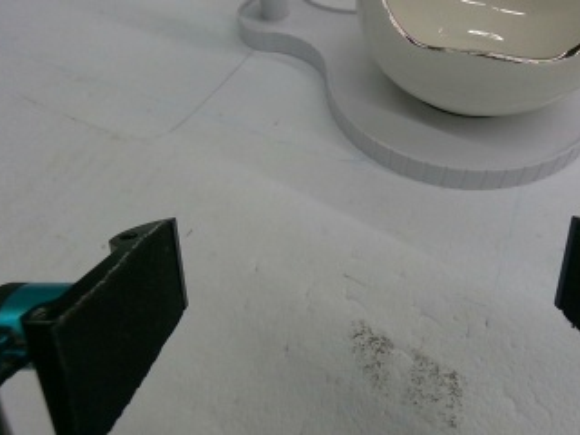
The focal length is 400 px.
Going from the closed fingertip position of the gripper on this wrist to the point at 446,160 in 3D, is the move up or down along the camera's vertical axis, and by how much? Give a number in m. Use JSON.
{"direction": "up", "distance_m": 0.037}

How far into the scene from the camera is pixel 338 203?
0.685 ft

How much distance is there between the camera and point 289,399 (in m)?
0.158

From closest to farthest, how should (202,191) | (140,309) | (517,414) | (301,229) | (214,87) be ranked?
(140,309)
(517,414)
(301,229)
(202,191)
(214,87)

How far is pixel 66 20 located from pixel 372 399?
37.4 centimetres

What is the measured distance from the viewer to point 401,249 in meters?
0.189

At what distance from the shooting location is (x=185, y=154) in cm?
24.2

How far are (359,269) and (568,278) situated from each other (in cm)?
10.6

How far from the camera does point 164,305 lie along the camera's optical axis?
8.7 cm

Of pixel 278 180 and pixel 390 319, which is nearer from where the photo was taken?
pixel 390 319

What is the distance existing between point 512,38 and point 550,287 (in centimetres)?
15.7

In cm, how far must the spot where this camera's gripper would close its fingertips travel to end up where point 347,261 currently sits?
8.0

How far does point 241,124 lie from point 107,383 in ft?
0.665

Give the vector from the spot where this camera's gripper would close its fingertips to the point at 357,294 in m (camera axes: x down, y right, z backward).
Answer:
(0.029, 0.012, -0.068)

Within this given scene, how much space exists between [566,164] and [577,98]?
1.79 inches

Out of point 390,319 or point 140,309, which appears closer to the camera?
point 140,309

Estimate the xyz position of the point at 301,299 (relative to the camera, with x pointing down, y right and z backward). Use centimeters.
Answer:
(3.8, 0.6, -18.1)

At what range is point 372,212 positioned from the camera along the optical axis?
0.203 metres

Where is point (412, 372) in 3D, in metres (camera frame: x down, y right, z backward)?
(0.064, 0.050, -0.157)

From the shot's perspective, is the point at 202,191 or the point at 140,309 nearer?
the point at 140,309

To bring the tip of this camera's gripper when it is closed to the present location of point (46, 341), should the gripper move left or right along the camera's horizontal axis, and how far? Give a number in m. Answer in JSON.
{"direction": "left", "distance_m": 0.054}

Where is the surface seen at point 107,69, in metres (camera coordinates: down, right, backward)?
(-0.107, -0.131, -0.298)

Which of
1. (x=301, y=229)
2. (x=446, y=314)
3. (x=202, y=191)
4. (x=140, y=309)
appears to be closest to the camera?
(x=140, y=309)

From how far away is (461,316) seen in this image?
6.58 inches

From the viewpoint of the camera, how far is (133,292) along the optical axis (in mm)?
77

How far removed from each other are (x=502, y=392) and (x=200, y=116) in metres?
0.224

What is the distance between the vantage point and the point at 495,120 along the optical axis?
21.3cm
